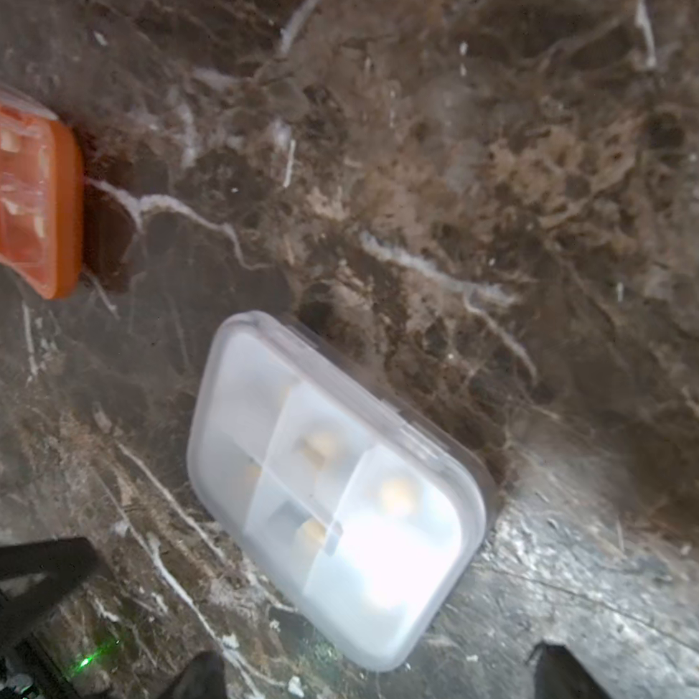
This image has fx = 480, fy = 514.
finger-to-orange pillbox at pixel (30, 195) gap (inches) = 9
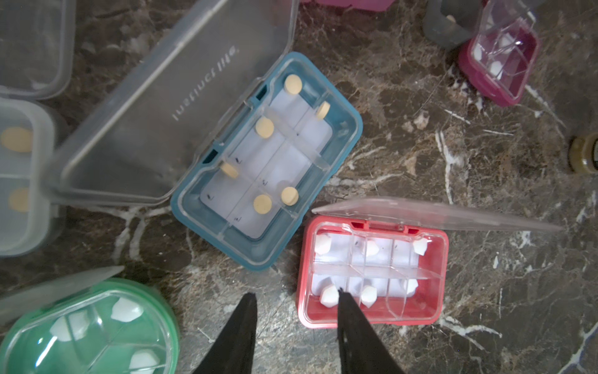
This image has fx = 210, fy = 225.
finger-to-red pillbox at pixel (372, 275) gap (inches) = 3
